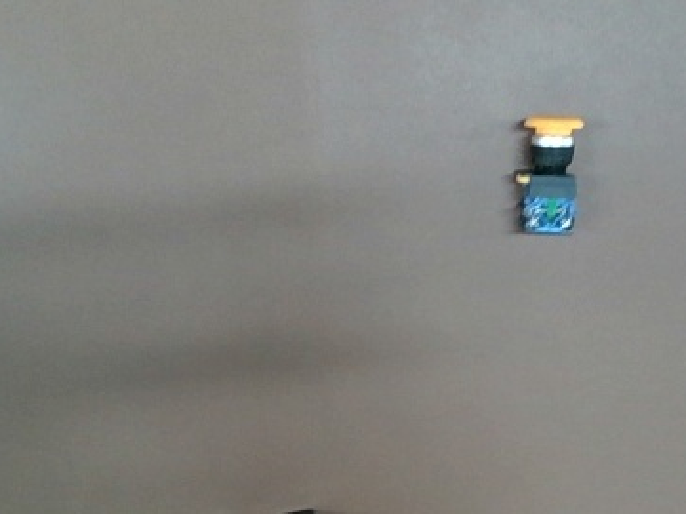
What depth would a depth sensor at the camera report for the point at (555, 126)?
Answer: 472 millimetres
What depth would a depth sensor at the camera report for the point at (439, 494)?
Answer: 554 millimetres
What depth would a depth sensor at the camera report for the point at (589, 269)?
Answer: 514 millimetres
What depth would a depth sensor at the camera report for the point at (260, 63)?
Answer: 509 millimetres
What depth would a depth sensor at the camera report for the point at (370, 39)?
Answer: 499 millimetres
